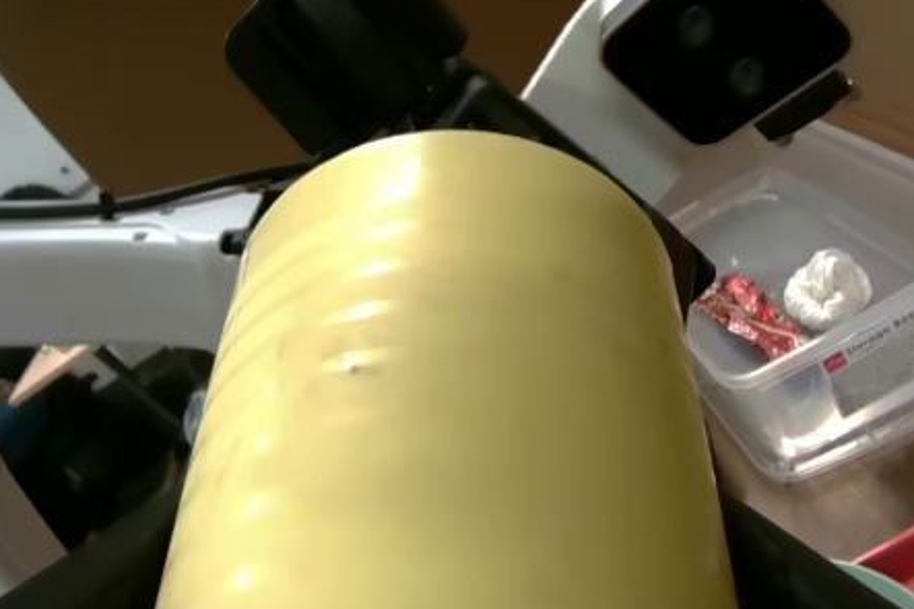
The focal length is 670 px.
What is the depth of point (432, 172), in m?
0.087
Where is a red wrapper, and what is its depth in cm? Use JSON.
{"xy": [735, 304], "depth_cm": 53.2}
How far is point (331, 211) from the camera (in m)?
0.089
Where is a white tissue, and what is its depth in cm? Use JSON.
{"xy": [828, 292], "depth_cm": 45.8}
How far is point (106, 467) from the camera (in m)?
2.478
